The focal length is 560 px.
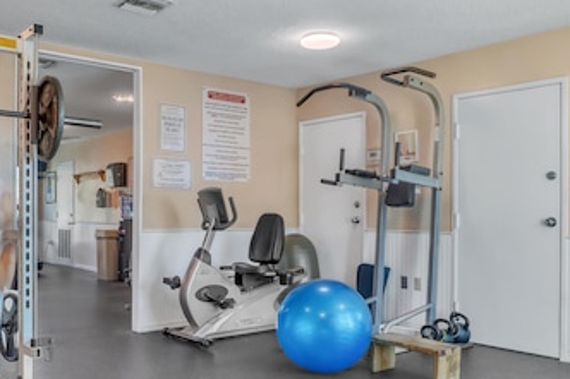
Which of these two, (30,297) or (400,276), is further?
(400,276)

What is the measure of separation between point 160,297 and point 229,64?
230 cm

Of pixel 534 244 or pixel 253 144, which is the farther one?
pixel 253 144

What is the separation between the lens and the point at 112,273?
8.51 meters

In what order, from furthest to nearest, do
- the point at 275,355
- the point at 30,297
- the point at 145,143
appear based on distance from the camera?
the point at 145,143
the point at 275,355
the point at 30,297

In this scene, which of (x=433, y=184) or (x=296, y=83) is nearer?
(x=433, y=184)

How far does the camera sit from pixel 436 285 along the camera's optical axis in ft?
16.3

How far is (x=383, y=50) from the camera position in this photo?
5.01 meters

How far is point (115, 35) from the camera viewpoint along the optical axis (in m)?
4.28

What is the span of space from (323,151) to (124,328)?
2.76 m

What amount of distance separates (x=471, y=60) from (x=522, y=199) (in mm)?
1254

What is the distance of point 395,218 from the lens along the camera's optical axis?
5.44 m

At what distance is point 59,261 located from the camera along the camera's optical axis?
425 inches

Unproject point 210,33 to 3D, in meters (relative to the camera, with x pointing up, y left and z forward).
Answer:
(1.22, 0.60, 4.36)

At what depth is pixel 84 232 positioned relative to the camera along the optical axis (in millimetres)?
9950

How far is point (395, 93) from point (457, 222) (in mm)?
1351

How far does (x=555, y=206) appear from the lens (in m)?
4.48

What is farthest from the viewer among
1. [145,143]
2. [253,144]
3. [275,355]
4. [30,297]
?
[253,144]

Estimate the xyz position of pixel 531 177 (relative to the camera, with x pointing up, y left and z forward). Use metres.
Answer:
(0.09, -1.88, 4.62)

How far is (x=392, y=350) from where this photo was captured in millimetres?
3929

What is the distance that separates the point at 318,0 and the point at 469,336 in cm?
296

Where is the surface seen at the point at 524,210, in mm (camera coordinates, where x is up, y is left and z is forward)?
(-165, -1841, 4633)

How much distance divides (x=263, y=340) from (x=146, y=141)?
6.77 ft
